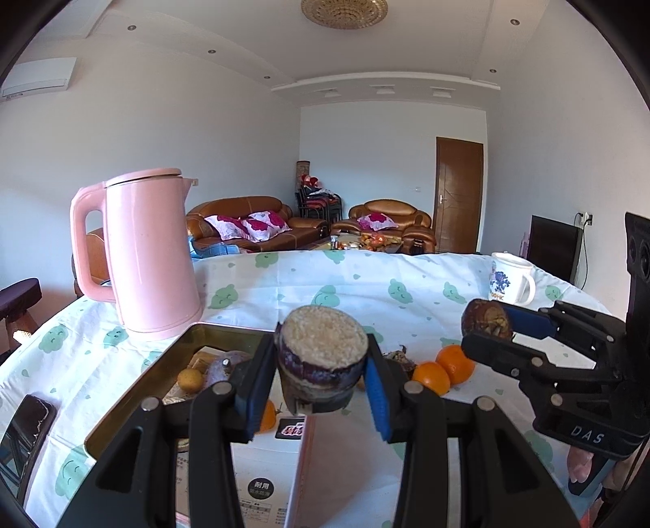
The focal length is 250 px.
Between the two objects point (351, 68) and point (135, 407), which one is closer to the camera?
point (135, 407)

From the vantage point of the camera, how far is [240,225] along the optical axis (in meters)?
2.523

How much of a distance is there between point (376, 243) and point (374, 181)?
2472 millimetres

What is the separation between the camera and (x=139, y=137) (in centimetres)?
171.0

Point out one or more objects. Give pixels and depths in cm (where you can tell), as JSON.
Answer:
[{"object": "pink tin", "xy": [133, 399], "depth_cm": 14.3}, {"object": "dark scrap", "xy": [399, 359]}, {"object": "dark phone", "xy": [24, 427]}, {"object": "small yellowish fruit", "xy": [191, 379], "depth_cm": 20.2}, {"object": "pink kettle", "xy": [148, 259], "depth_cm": 26.9}, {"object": "cut purple chunk", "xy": [323, 357], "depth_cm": 9.0}]

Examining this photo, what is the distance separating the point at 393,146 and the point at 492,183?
6.042 feet

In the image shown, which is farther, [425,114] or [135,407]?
[425,114]

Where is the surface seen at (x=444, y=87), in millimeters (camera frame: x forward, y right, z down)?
(2596, 1931, -2910)

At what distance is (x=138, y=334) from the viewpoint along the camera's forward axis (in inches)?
11.01

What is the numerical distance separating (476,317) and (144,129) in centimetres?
289.1

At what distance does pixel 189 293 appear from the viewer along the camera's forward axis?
0.331m

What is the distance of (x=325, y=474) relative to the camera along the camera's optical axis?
5.58 inches

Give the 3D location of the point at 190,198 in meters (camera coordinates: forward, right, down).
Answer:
(2.535, -1.492, -0.937)

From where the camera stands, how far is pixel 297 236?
3022mm

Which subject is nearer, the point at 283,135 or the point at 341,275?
the point at 341,275

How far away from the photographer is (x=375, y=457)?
0.154 m

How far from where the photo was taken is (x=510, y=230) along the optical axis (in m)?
2.511

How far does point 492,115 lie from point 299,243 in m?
3.819
